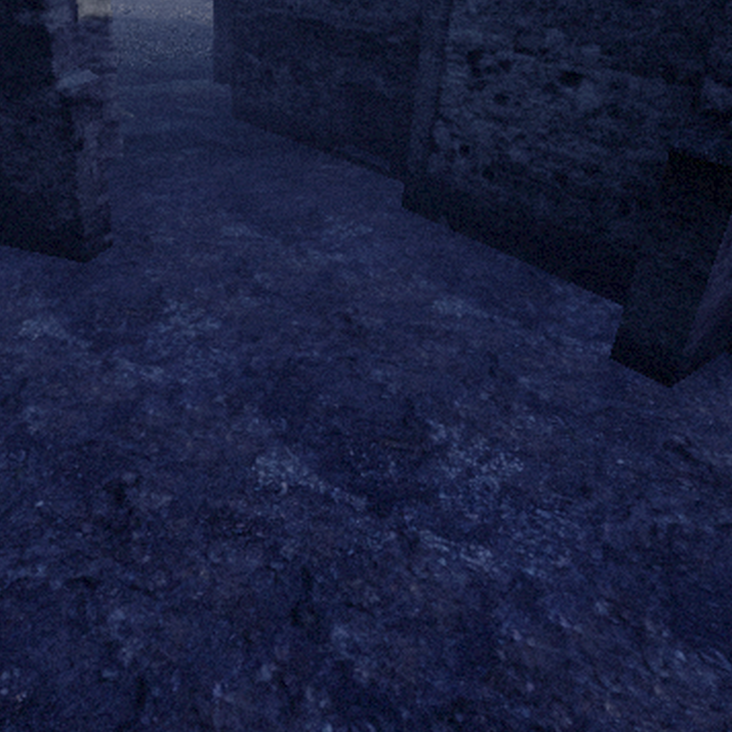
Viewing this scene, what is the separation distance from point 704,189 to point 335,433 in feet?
12.4

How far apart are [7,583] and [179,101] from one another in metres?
13.5

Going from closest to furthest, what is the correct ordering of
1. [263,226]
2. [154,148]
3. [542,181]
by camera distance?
[542,181] → [263,226] → [154,148]

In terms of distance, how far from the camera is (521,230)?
8.91 m

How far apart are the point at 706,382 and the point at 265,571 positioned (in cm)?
484

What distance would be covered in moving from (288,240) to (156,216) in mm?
2130

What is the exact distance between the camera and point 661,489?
19.4 feet

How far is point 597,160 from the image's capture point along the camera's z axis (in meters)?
7.81

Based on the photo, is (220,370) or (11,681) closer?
(11,681)

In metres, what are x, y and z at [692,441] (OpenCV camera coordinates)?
(2.73, 0.57, 6.44)

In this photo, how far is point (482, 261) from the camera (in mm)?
8988

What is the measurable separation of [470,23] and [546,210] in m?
2.59

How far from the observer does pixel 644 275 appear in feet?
22.1

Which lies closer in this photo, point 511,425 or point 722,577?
point 722,577

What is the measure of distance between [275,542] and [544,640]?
5.91 ft

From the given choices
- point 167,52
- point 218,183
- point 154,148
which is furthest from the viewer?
point 167,52

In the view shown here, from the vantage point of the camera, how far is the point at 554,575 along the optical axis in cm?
509

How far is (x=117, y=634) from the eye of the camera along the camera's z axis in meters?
4.23

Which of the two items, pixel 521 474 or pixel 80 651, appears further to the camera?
pixel 521 474

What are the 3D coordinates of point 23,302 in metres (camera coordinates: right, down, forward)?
(-3.99, -0.73, 7.09)

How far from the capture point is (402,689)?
4277 mm

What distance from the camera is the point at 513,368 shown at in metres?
7.06

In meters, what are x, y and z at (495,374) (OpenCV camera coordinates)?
(1.22, 0.02, 6.94)
